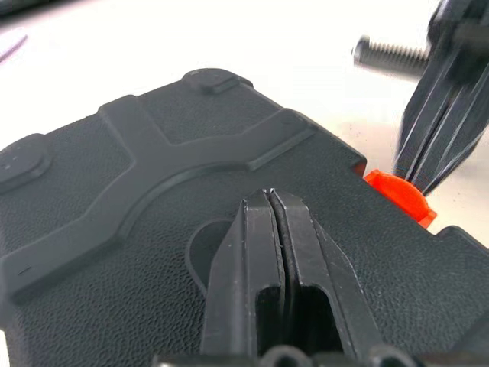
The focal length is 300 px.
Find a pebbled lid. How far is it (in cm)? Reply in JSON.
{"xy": [114, 251], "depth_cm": 10.1}
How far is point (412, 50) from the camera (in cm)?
15.0
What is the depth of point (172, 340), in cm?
8.3
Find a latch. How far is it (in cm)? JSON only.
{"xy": [401, 198], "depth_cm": 11.4}
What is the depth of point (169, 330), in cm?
8.4
